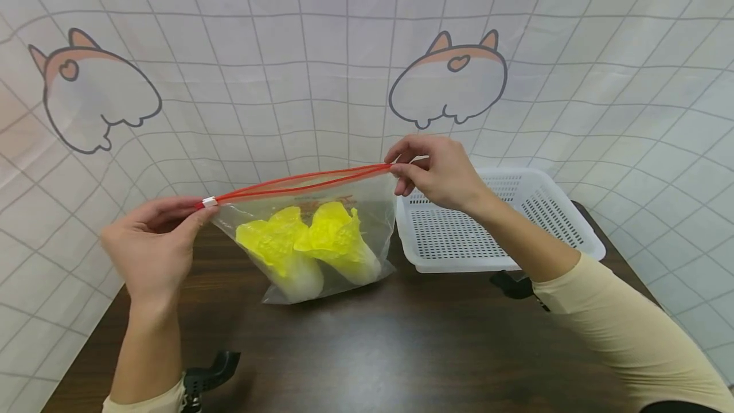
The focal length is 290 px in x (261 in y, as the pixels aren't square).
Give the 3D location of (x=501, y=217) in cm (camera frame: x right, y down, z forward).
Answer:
(14.5, 1.2, 30.8)

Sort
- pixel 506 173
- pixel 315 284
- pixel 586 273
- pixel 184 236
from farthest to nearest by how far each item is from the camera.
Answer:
pixel 506 173, pixel 315 284, pixel 184 236, pixel 586 273

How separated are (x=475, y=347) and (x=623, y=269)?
1.235 ft

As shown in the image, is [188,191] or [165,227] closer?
[165,227]

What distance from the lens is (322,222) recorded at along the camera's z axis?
1.467 feet

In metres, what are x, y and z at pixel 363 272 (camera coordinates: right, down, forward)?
(-0.007, 0.122, 0.473)

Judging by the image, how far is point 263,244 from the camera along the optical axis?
390 mm

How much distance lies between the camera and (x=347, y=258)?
0.427 metres

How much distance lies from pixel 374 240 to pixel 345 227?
13.4 cm

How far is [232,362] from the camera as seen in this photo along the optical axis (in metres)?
0.344

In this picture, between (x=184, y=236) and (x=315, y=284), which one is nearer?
(x=184, y=236)

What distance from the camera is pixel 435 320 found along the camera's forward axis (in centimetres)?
48.9

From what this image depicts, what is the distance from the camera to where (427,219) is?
1.800ft

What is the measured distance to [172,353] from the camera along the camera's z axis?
308mm

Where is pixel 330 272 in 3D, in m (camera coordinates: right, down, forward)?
(-0.066, 0.130, 0.507)

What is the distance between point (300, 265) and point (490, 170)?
488 millimetres

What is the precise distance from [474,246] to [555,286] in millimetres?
215

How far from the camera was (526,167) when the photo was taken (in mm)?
646

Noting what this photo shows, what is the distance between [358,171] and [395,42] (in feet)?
0.750

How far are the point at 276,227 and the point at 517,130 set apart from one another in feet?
1.674

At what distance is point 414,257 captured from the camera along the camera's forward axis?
1.586ft

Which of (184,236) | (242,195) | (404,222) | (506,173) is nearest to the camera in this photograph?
(184,236)

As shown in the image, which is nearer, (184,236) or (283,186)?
(184,236)
